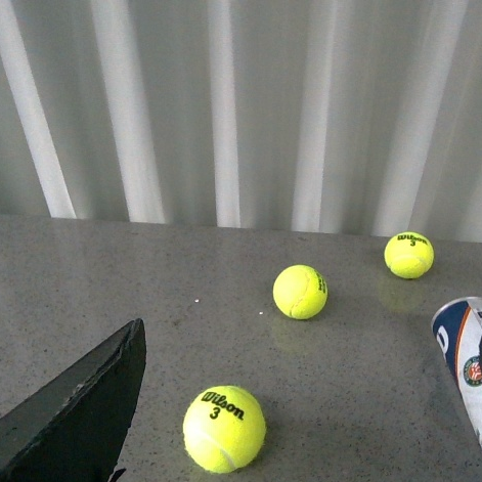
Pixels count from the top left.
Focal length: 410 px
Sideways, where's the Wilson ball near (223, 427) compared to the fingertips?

1.8 in left.

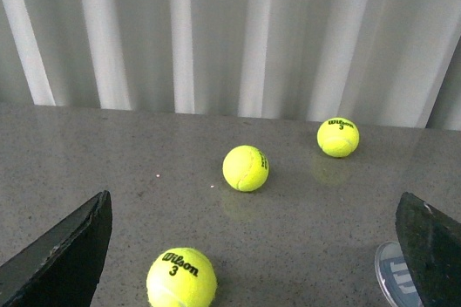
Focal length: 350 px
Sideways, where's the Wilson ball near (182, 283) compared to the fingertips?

1.7 in left.

